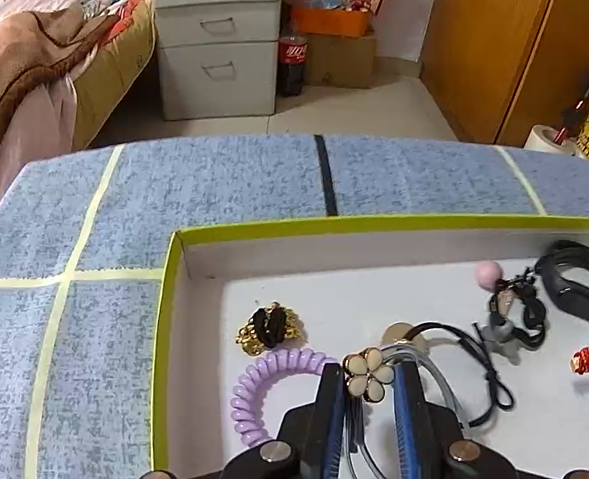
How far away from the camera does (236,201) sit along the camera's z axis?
0.793ft

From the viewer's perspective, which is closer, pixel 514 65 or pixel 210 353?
pixel 210 353

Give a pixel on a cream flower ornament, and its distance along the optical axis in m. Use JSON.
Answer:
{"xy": [369, 375], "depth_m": 0.112}

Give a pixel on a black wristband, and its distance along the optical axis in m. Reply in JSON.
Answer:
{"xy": [579, 290], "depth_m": 0.176}

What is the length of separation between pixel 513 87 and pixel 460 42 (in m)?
0.390

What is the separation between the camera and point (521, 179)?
0.887ft

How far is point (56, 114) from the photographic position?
24.20 inches

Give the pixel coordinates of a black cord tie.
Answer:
(476,371)

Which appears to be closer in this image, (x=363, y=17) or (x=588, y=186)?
(x=588, y=186)

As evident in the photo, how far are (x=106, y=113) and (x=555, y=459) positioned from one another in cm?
103.2

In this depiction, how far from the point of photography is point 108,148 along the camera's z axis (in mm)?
283

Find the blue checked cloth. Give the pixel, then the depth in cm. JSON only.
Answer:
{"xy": [52, 216], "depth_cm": 23.3}

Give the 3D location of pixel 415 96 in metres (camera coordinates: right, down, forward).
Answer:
(0.470, -0.591, 1.487)

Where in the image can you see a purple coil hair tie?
[271, 390]

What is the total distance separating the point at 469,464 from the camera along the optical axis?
6.4cm

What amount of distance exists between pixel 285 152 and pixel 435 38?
144.4 cm

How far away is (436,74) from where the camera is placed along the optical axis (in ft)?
4.595

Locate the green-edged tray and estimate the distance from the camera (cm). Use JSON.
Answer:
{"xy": [168, 345], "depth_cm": 15.0}

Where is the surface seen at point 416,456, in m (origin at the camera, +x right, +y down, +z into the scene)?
(0.024, 0.045, 0.070)

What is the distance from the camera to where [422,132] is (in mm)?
1295

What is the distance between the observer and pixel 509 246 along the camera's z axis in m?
0.205

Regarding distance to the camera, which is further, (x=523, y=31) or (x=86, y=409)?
(x=523, y=31)

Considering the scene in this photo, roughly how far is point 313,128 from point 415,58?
72.4cm
